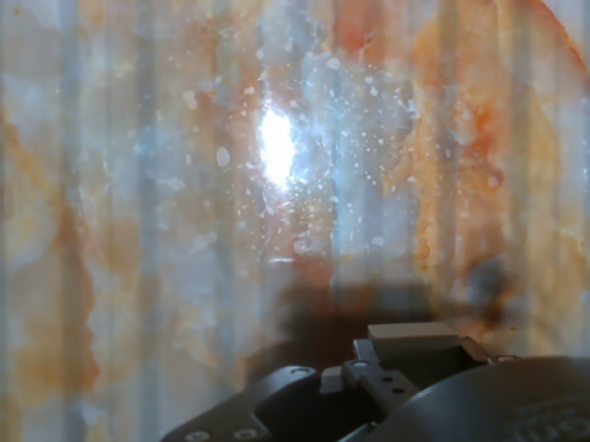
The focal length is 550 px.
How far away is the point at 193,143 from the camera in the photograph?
339 mm

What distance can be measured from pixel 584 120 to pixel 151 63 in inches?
10.52

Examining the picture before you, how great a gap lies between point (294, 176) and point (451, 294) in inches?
4.79

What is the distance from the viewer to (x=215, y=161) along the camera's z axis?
33.9cm

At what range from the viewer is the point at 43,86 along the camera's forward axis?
1.114 ft

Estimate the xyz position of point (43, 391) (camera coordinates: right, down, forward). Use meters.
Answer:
(-0.150, 0.102, 0.341)

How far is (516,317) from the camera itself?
341 mm

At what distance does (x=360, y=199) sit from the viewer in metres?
0.34

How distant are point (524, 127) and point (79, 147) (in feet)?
0.89

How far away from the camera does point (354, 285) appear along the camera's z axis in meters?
0.34

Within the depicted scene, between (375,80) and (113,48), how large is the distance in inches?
6.22

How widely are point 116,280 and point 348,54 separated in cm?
19.6

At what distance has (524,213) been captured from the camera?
13.38 inches

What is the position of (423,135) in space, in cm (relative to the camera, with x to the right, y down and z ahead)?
(7.9, -5.3, 33.9)

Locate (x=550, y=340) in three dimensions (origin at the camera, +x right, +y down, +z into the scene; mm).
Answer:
(159, 75, 341)

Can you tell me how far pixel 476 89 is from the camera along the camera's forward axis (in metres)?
0.34

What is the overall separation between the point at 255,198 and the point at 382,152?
0.08 metres

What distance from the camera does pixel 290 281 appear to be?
1.117 feet
